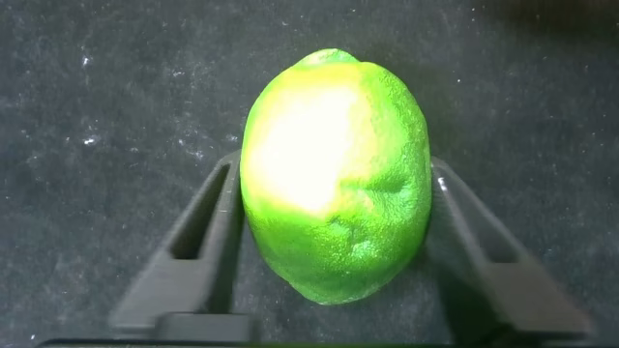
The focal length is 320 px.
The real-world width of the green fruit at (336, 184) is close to 6.1 cm.
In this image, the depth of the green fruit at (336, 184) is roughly 8.4 cm.
